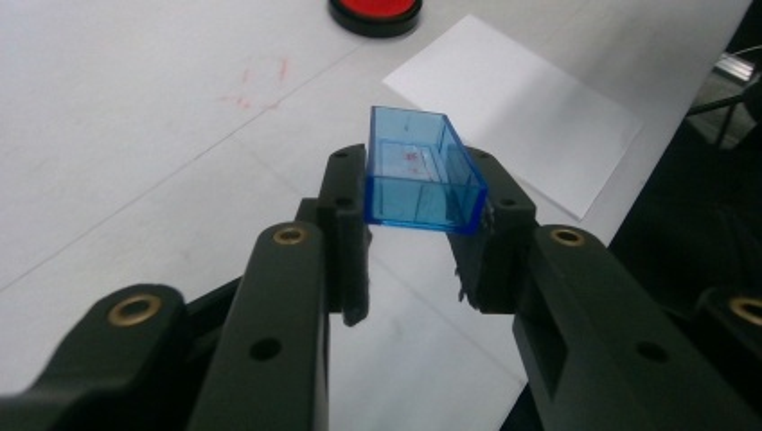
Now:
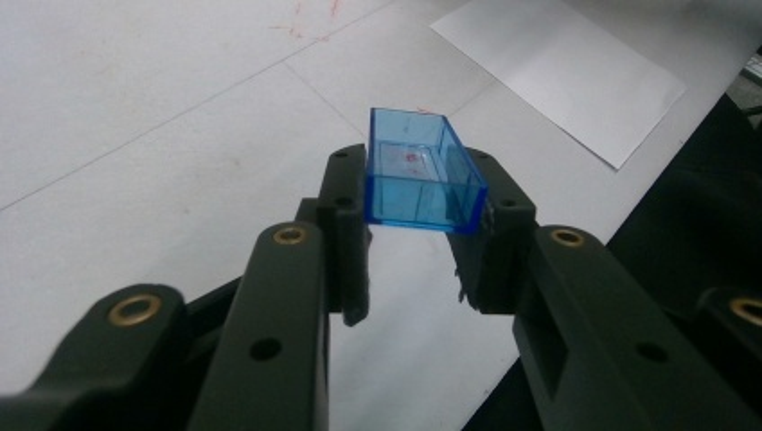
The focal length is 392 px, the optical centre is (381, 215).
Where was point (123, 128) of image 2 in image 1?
[62, 228]
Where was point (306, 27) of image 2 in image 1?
[254, 96]
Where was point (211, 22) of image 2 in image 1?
[154, 99]
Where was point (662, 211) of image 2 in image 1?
[628, 258]
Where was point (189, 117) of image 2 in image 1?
[134, 209]
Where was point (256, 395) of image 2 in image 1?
on the gripper
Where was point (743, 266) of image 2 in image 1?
hidden
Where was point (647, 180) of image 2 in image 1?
[612, 227]
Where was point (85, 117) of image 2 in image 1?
[20, 220]
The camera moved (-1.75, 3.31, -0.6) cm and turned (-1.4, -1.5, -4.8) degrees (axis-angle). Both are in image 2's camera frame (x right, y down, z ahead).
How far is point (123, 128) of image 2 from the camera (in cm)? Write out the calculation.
In image 1: (62, 228)
Lens distortion: small
Corrected for the turn = (62, 228) rotated by (1.4, 1.5, 4.8) degrees = (79, 192)
Shift in y = 192 - 128 = 64 px
Pixels from centre = 192 - 215 = -23 px
Depth = (focal length × move down - pixels from centre × move ahead) / shift = (392 × 3.31 - (-23) × (-0.6)) / 64 = (1297.52 - 13.8) / 64 = 1283.72 / 64 = 20.1 cm
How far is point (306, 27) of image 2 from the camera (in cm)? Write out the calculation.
In image 1: (254, 96)
Lens distortion: small
Corrected for the turn = (254, 96) rotated by (1.4, 1.5, 4.8) degrees = (275, 77)
Shift in y = 77 - 27 = 50 px
Pixels from centre = 77 - 215 = -138 px
Depth = (focal length × move down - pixels from centre × move ahead) / shift = (392 × 3.31 - (-138) × (-0.6)) / 50 = (1297.52 - 82.8) / 50 = 1214.72 / 50 = 24.3 cm
